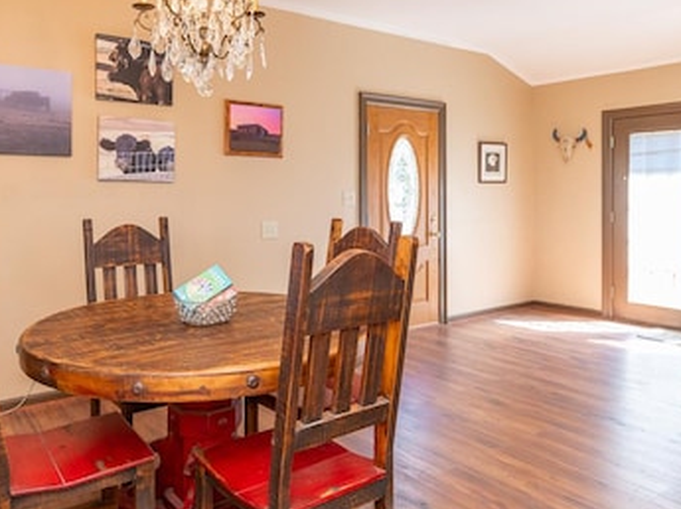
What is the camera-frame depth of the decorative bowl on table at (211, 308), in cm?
207.2
